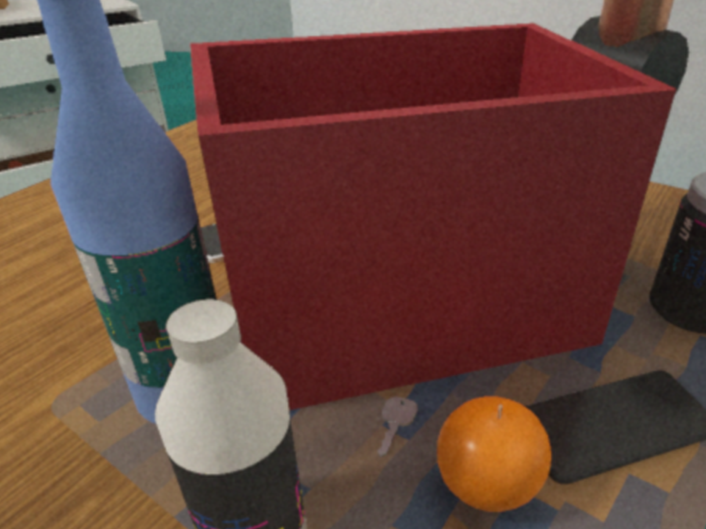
Question: How far from the camera would you say point 576,36 is?
A. 10 in
B. 41 in
C. 5 in
D. 20 in
Answer: D

Question: How far from the camera would you say the bottle at 118,180 is?
A. 13 in
B. 51 in
C. 7 in
D. 26 in
Answer: A

Question: How far from the camera would you say point 374,213 is?
A. 8 in
B. 15 in
Answer: B

Question: How far from the camera would you say the key at 396,418 is?
A. 11 in
B. 17 in
Answer: B

Question: How far from the camera would you say point 526,404 is?
A. 8 in
B. 25 in
C. 12 in
D. 17 in
Answer: D

